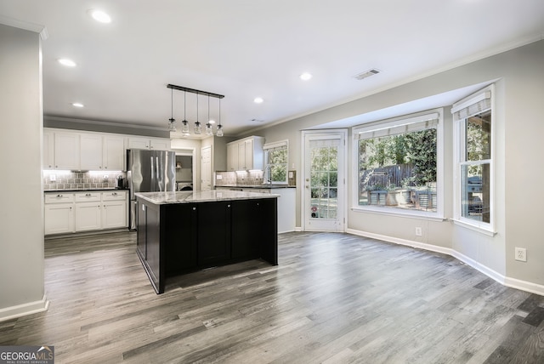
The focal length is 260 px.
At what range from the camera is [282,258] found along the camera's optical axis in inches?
141

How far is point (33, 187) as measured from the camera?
2160mm

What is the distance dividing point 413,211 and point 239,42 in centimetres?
362

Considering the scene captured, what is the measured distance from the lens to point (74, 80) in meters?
3.45

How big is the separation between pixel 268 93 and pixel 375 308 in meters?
3.25

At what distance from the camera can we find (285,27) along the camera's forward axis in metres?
2.29

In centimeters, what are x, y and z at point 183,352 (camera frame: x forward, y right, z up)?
(163, -56, -108)

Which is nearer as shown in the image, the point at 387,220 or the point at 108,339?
the point at 108,339

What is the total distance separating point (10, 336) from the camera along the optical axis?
5.91 ft

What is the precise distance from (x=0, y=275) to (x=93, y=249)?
2.12 meters

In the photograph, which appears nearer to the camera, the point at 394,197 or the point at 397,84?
the point at 397,84

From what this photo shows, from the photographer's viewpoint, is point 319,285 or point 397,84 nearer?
point 319,285

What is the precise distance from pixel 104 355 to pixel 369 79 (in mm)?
3869

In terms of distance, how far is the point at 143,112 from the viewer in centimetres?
509

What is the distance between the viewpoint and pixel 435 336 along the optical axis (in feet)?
5.92

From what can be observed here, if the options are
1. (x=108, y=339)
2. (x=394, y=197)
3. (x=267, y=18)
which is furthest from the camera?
(x=394, y=197)

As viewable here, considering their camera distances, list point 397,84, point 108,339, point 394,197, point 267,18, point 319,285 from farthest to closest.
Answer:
point 394,197 > point 397,84 > point 319,285 > point 267,18 > point 108,339

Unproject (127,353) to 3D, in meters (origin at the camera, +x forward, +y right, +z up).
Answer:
(1.62, -0.91, -1.08)

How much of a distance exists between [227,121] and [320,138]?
7.22 feet

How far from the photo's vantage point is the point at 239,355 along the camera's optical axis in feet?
5.25

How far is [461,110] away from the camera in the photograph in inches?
134

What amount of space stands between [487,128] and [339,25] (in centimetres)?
224

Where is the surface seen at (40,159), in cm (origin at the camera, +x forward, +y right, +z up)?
(221, -198, 19)
